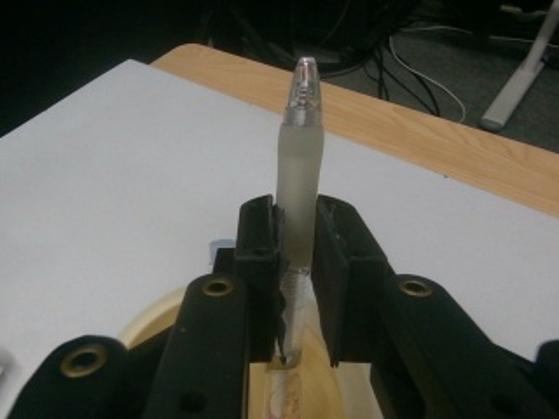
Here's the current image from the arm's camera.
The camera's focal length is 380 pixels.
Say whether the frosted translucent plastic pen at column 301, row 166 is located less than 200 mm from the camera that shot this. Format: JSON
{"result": true}
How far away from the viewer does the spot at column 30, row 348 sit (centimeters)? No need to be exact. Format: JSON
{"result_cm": 23}
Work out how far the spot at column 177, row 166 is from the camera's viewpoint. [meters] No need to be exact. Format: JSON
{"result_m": 0.34}
